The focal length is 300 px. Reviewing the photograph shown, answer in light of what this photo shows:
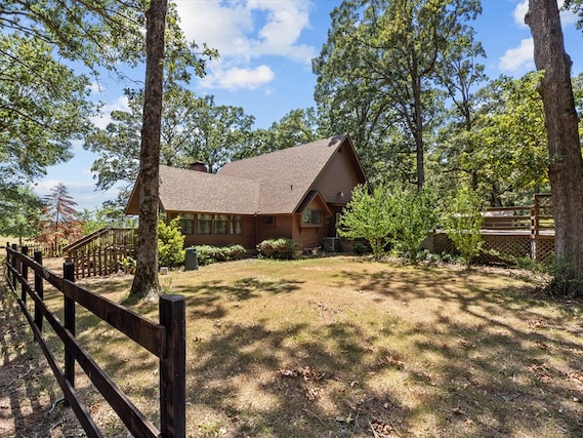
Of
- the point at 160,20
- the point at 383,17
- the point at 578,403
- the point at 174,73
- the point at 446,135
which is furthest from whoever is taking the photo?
the point at 446,135

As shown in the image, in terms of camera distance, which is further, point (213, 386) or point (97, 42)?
point (97, 42)

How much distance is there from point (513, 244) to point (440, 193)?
1342cm

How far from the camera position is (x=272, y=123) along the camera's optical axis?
34427 mm

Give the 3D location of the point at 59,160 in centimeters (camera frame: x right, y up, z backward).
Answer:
(-1203, 303, -1566)

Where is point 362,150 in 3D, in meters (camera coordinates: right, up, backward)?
(5.94, 5.77, -25.49)

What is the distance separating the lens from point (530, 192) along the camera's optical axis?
84.7ft

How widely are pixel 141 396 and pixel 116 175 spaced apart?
1093 inches

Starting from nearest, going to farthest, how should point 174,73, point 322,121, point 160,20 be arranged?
point 160,20, point 174,73, point 322,121

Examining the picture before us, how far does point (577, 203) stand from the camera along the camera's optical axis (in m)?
7.08

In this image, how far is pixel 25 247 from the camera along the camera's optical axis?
6.01 m

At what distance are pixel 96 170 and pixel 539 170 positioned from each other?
29.9 metres

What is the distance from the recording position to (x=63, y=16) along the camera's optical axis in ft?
31.3

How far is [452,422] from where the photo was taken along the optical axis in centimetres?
286

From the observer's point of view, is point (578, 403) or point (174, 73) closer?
point (578, 403)

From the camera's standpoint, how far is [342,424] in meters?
2.83

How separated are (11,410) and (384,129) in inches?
1096

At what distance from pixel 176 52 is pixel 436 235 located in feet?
43.8

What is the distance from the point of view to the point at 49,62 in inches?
436

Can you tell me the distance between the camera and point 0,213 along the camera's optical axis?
54.2ft

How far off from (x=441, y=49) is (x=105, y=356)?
78.0 ft

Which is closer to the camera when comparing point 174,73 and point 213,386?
point 213,386

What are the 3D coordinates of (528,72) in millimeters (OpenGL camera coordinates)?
(5790, 3584, -7437)
